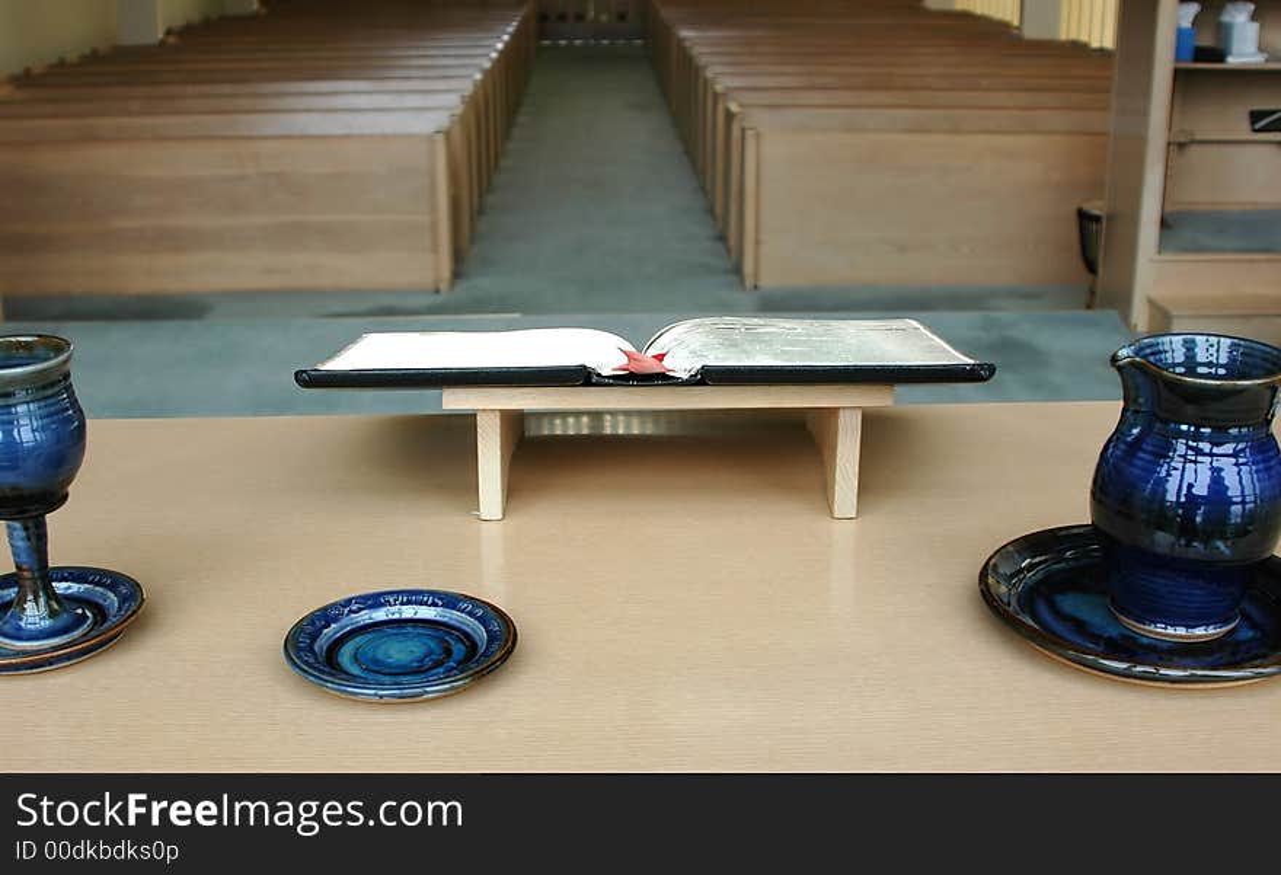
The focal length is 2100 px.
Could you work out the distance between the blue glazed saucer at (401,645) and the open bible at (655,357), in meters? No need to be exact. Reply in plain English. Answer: In the real scene, the blue glazed saucer at (401,645) and the open bible at (655,357) are separated by 0.4 m, point to point.
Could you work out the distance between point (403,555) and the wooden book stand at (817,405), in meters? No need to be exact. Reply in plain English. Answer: In the real scene, point (403,555) and the wooden book stand at (817,405) are separated by 0.3 m, point to point.
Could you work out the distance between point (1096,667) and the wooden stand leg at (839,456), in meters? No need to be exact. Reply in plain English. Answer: In the real scene, point (1096,667) and the wooden stand leg at (839,456) are separated by 0.3 m, point to point.
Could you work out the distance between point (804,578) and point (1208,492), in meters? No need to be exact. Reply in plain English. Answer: In the real scene, point (804,578) and point (1208,492) are separated by 0.3 m, point to point.
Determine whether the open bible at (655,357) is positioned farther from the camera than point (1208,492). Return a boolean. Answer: True
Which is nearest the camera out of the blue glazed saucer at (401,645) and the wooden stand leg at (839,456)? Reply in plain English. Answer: From the camera's viewpoint, the closer of the blue glazed saucer at (401,645) and the wooden stand leg at (839,456) is the blue glazed saucer.
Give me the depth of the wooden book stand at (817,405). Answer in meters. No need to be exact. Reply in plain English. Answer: The z-distance from the camera to the wooden book stand at (817,405) is 1.4 m.
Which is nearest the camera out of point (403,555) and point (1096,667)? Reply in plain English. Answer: In the comparison between point (403,555) and point (1096,667), the closer to the camera is point (1096,667).
